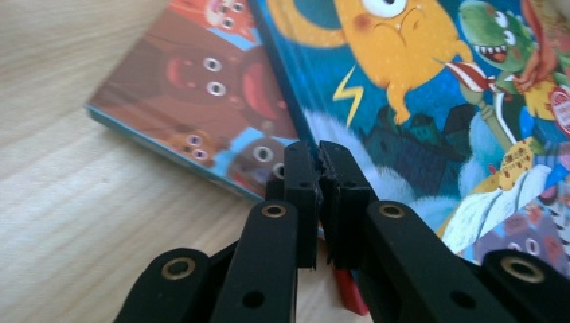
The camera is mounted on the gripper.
The camera sees the spot at (x=19, y=209) at a depth of 9.3 cm.
The distance separating the spot at (x=19, y=209) and the spot at (x=296, y=58) is roughly 11.0 cm.
Between the spot at (x=296, y=58) and the spot at (x=528, y=178), the more distant from the lens is the spot at (x=528, y=178).
